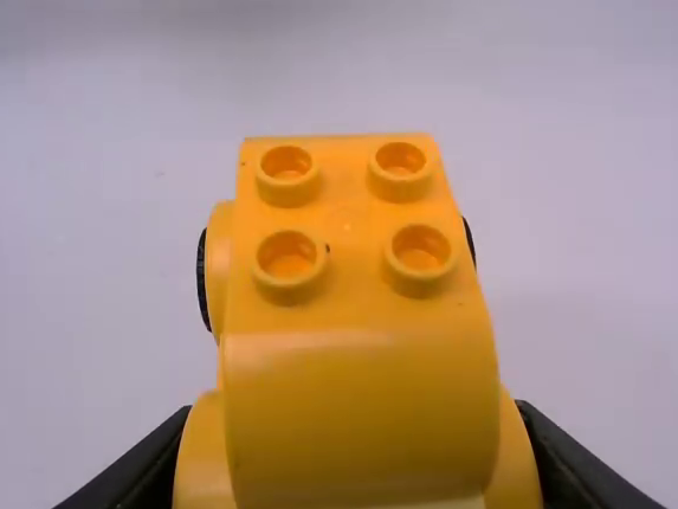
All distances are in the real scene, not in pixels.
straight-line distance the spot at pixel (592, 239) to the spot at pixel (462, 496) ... 6.9 inches.
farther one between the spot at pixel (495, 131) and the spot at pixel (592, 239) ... The spot at pixel (495, 131).
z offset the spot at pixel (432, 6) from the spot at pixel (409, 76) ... 1.9 inches.
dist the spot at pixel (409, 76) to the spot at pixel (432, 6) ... 3.4 inches.
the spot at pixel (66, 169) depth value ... 9.0 inches.
